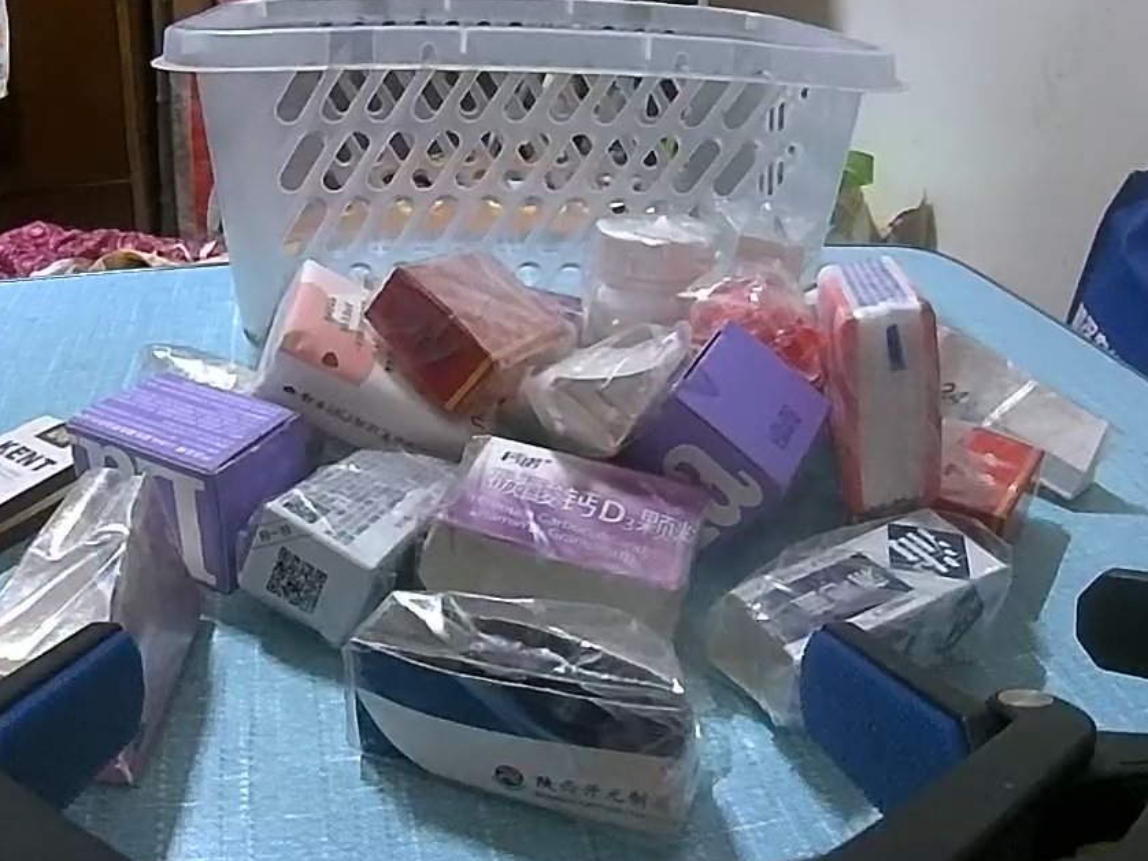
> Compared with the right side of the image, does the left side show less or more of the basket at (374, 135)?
more
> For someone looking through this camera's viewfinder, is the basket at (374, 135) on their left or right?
left
